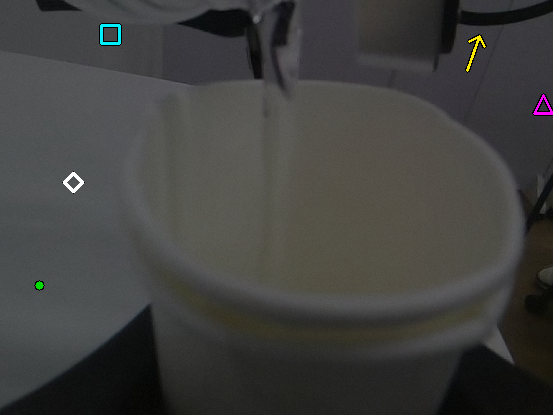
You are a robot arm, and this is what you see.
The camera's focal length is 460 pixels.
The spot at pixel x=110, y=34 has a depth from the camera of 41.7 inches.
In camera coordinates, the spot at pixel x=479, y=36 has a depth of 65.3 inches.
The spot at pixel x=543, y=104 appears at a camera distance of 71.3 inches.
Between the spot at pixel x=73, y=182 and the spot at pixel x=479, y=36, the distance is 67.9 inches.
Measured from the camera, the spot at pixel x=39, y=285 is 8.7 inches away.
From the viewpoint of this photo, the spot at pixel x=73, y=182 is 11.9 inches away.
